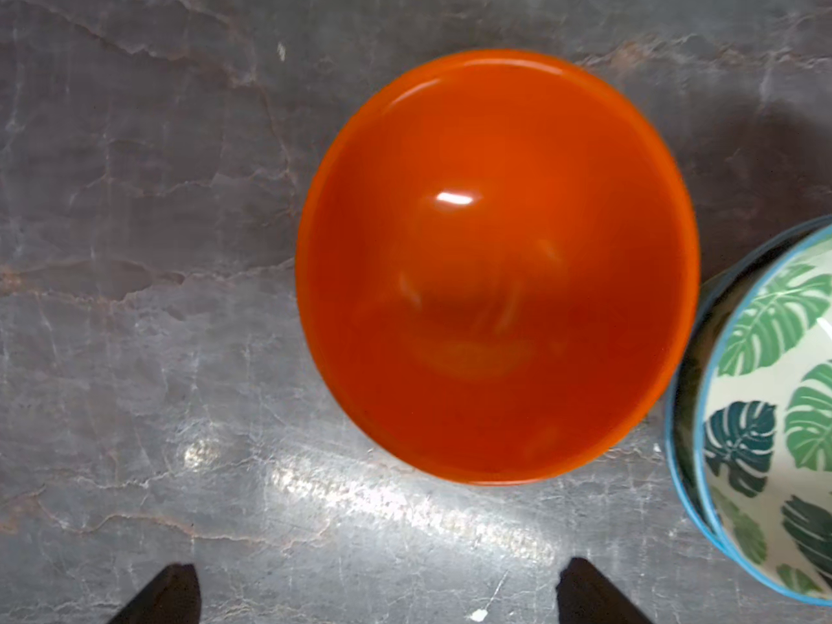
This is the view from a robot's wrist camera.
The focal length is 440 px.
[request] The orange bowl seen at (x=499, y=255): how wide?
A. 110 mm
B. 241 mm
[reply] A.
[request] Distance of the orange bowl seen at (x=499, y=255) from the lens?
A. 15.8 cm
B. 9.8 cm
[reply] A.
